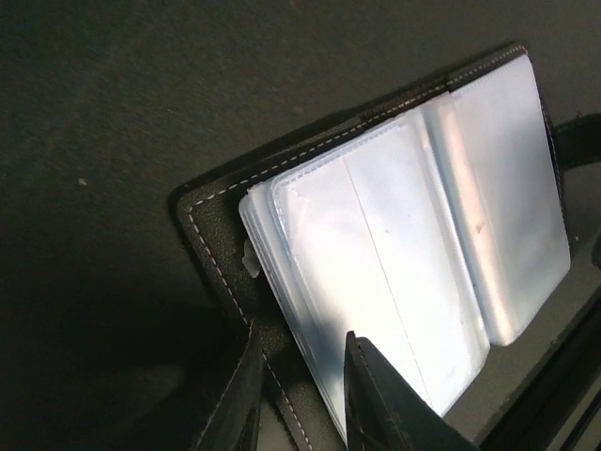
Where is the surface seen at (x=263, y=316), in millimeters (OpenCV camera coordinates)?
(-10, 23, 96)

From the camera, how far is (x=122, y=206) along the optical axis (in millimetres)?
81

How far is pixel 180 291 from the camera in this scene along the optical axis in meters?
0.088

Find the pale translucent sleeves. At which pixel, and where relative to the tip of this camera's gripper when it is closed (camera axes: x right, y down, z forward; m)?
(376,255), offset (0.020, -0.026, 0.004)

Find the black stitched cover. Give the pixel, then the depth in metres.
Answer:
[211,244], 0.090 metres

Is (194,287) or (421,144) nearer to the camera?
(194,287)

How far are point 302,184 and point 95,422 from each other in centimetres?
7.0

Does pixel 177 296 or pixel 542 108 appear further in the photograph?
pixel 542 108

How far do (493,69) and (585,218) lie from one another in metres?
0.101

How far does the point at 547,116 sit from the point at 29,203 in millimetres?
192

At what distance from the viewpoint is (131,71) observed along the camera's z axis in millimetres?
80

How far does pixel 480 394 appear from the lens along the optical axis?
149 millimetres

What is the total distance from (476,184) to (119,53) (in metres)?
0.110

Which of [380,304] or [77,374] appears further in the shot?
[380,304]

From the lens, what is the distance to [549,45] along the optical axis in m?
0.161

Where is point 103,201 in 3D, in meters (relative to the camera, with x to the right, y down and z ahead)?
(-0.042, -0.006, 0.079)

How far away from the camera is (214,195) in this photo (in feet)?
0.296

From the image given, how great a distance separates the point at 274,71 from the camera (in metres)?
0.097

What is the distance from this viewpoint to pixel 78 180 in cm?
7.6
